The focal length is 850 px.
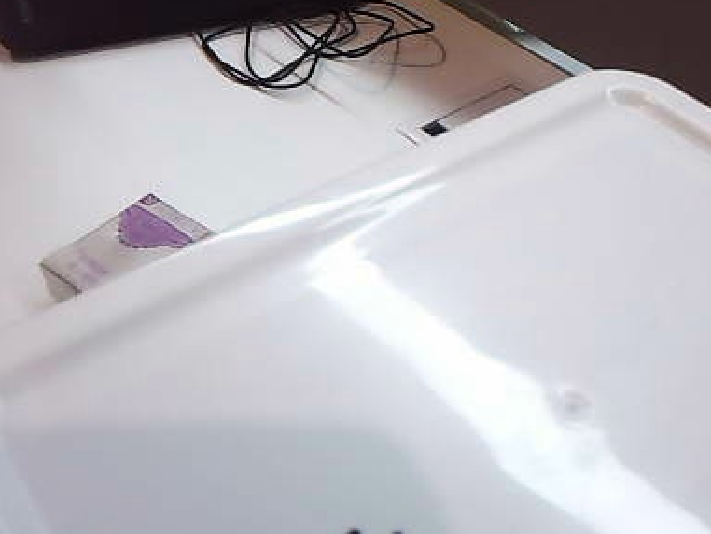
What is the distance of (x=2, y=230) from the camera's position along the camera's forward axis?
0.52 m

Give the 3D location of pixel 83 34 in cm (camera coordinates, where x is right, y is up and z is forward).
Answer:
(-19.8, 17.1, 64.7)

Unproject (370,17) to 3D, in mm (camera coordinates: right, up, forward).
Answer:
(12, 203, 688)

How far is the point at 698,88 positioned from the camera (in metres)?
0.53

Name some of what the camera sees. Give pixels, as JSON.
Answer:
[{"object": "coiled cable", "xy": [318, 45]}]

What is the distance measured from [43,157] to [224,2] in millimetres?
195

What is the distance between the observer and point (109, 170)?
558mm

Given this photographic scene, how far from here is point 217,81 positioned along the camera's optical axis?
2.063ft

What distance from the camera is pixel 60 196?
0.54 meters

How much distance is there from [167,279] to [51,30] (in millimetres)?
502

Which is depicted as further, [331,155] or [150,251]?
[331,155]

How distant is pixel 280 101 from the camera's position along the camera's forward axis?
0.61 metres

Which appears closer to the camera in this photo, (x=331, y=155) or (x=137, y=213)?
(x=137, y=213)

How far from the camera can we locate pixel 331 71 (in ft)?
2.08

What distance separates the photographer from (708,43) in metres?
0.51

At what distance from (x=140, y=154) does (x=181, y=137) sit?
0.03m

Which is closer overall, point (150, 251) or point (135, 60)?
point (150, 251)

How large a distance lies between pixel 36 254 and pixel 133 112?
0.458ft
